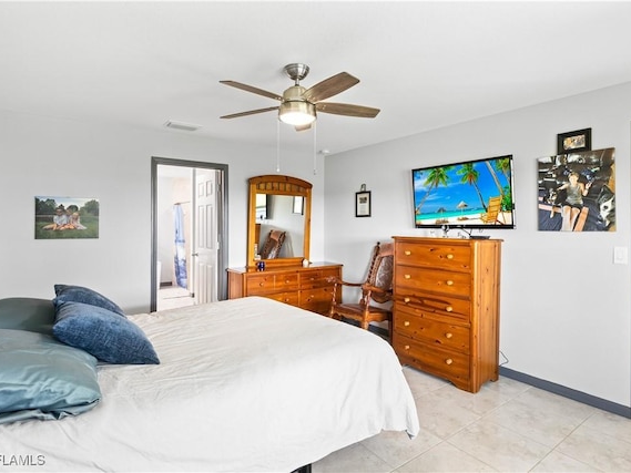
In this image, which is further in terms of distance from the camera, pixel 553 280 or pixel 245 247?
pixel 245 247

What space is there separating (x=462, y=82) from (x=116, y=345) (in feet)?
9.20

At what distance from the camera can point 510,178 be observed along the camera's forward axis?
3261 millimetres

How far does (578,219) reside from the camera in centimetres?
288

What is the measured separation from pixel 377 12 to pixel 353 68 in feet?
2.05

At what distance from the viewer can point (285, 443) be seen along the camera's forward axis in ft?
5.54

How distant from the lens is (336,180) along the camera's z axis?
534cm

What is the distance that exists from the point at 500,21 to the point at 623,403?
9.39 feet

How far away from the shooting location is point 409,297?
11.8 ft

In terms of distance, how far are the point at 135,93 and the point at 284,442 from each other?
2.78 metres

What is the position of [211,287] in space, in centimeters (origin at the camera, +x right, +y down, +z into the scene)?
(-143, 70, 500)

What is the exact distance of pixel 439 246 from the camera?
3.30m

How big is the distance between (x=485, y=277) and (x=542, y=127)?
4.56 feet

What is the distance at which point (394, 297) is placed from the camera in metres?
3.76

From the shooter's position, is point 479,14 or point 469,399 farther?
point 469,399

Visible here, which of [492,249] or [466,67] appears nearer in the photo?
[466,67]

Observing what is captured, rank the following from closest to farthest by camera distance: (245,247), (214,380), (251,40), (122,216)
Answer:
(214,380)
(251,40)
(122,216)
(245,247)

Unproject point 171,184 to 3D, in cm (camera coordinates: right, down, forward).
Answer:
(-317, -115, 799)

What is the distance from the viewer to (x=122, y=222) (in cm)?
395

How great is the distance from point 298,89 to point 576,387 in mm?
3196

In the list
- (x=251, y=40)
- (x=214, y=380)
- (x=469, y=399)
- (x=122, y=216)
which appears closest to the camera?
(x=214, y=380)

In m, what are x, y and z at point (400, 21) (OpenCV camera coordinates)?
(0.45, -1.13, 1.88)

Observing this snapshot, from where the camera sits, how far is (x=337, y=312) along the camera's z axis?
4.24 m
